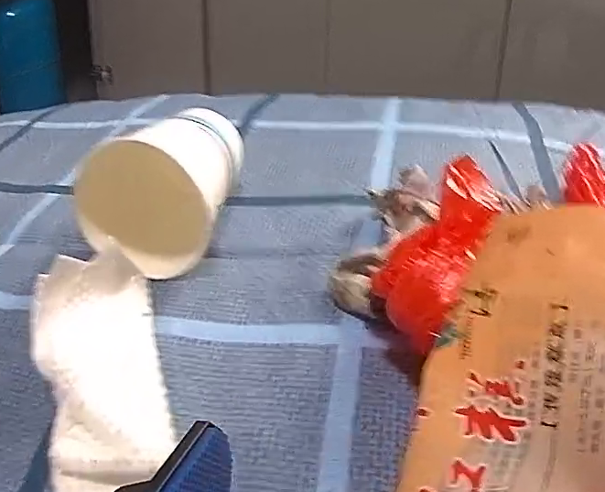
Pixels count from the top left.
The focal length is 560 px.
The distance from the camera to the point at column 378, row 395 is 0.193 metres.
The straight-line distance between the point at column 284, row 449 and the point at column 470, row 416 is 0.079 metres.
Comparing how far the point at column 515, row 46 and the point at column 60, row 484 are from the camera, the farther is the point at column 515, row 46.
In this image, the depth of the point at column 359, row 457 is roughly 0.172 metres.
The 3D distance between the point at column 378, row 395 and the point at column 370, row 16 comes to 1.193 metres.
